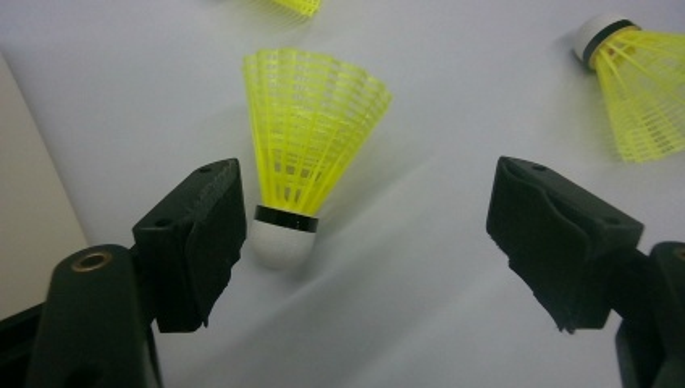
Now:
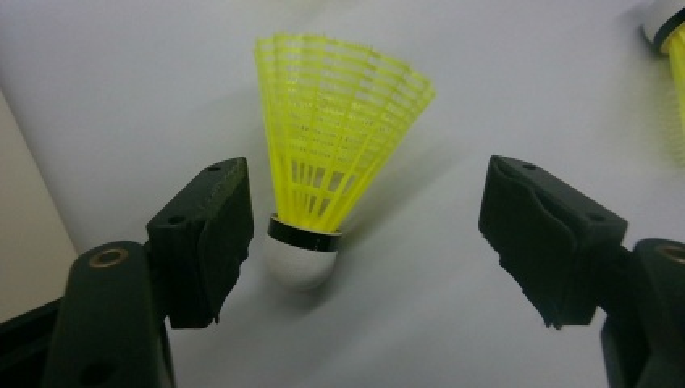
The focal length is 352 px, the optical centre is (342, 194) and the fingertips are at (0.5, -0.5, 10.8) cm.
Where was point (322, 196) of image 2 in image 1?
[300, 182]
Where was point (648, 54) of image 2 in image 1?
[581, 70]
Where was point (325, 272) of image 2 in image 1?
[306, 251]
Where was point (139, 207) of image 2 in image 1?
[142, 208]
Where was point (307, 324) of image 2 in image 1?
[290, 304]
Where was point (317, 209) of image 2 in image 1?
[296, 194]
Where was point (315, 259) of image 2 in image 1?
[296, 237]
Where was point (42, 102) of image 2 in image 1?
[60, 120]
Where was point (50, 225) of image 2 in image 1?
[67, 224]
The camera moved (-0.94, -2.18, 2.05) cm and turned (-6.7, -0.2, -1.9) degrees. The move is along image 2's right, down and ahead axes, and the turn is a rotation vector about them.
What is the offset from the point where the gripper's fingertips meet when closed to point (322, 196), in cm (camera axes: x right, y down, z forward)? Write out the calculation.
In image 1: (300, 182)
Lens distortion: small
Without the rotation = (300, 182) rotated by (6.7, 0.2, 1.9) degrees = (302, 139)
Disparity in y = 139 - 196 = -57 px
Pixels from centre = 139 - 194 = -55 px
Depth = (focal length * move down - pixels from centre * move ahead) / disparity = (352 * (-2.18) - (-55) * 2.05) / (-57) = (-767.36 - (-112.75)) / (-57) = -654.61 / (-57) = 11.5 cm
Right of the camera = (x - centre x) * depth / focal length = (322 - 342) * 11.5 / 352 = -0.7 cm
Down from the camera = (y - centre y) * depth / focal length = (196 - 194) * 11.5 / 352 = 0.1 cm
Offset = (right, down, depth) - fingertips = (-0.7, 0.1, 11.5) - (0.5, -0.5, 10.8) = (-1.2, 0.6, 0.7) cm
Between the fingers? maybe
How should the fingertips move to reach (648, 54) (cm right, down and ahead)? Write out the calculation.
In image 1: (581, 70)
Lens distortion: small
Without the rotation = (581, 70) rotated by (6.7, 0.2, 1.9) degrees = (599, 30)
Disparity in x = 599 - 648 = -49 px
Pixels from centre = 599 - 342 = 257 px
Depth = (focal length * move right - pixels from centre * move ahead) / disparity = (352 * (-0.94) - 257 * 2.05) / (-49) = (-330.88 - 526.85) / (-49) = -857.73 / (-49) = 17.5 cm
Right of the camera: about 15.4 cm
Down from the camera: about -7.0 cm
Offset = (right, down, depth) - fingertips = (15.4, -7.0, 17.5) - (0.5, -0.5, 10.8) = (14.9, -6.5, 6.7) cm
Between the fingers? no
